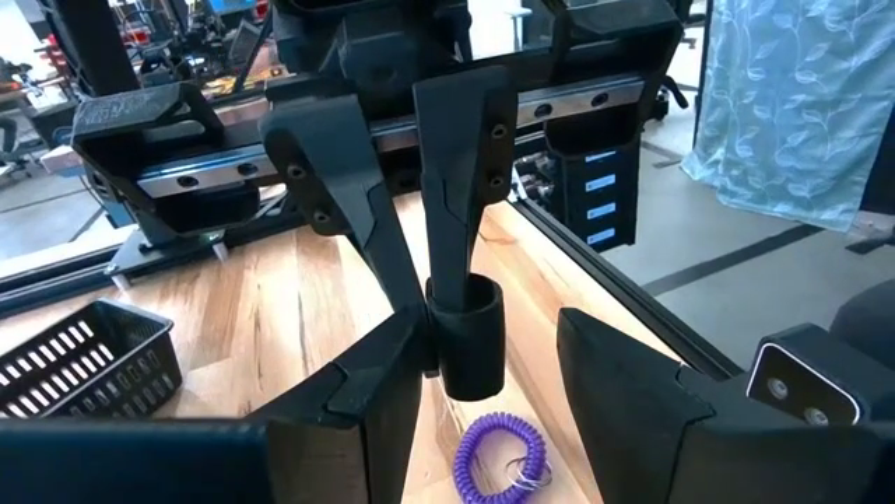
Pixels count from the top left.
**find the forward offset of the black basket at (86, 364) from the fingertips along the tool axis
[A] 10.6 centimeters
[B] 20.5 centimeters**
B

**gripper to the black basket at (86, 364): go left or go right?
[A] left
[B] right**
A

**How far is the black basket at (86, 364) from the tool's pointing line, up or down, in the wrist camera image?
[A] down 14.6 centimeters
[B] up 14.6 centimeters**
A

